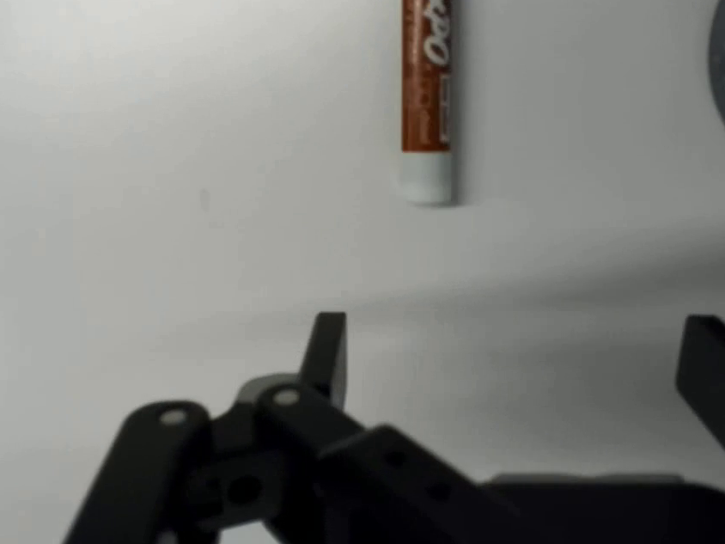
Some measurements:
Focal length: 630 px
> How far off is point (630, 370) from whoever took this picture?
23.1 centimetres
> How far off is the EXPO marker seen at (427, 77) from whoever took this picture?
20.5 centimetres
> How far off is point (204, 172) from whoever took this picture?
23.9 centimetres
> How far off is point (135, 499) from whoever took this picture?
9.1 centimetres
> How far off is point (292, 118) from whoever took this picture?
22.8 centimetres
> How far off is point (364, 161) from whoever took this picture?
22.7 centimetres
